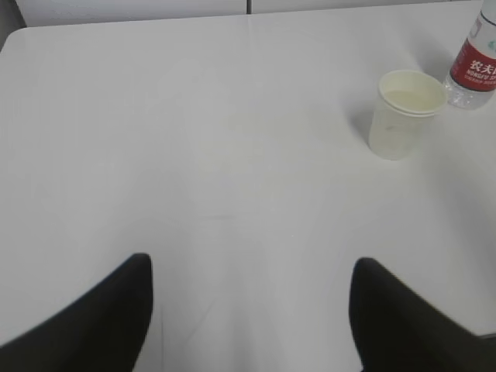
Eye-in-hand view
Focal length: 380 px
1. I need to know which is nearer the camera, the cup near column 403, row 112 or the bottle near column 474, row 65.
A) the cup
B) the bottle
A) the cup
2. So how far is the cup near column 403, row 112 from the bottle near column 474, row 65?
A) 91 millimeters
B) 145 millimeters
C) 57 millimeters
B) 145 millimeters
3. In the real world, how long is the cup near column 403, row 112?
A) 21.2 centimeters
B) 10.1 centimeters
B) 10.1 centimeters
